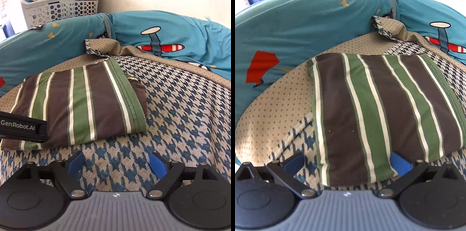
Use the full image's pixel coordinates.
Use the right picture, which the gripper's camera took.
Between the point at <244, 177> and the point at <320, 157>, which is nearer the lens?
the point at <244, 177>
Say the depth of the point at <293, 73>. No need to be exact.
8 inches
Work out how far the point at <428, 166> is from the camera's viewpoint. No need to be exact.
3 inches
How far does the camera sit from the point at <256, 99>? No need to be exact.
7 inches
